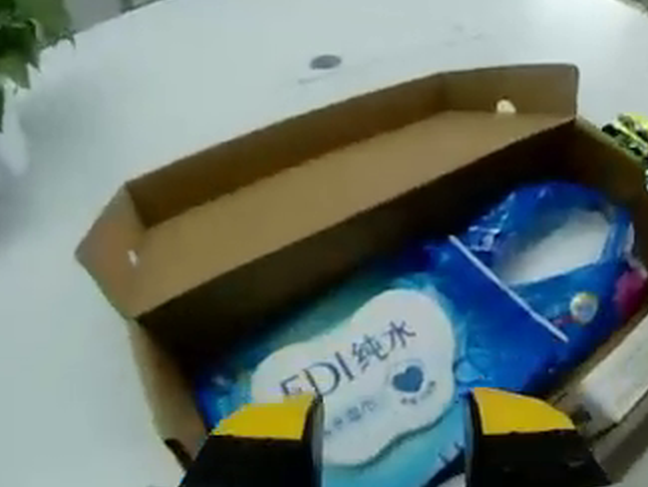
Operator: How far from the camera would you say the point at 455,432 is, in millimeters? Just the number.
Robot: 183
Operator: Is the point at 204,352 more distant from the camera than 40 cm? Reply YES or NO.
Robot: NO
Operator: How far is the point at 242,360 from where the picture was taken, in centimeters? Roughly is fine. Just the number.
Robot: 22
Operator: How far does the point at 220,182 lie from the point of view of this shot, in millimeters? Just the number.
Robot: 323
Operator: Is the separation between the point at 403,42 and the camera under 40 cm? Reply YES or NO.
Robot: NO
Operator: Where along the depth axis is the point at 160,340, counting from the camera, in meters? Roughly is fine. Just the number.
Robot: 0.19
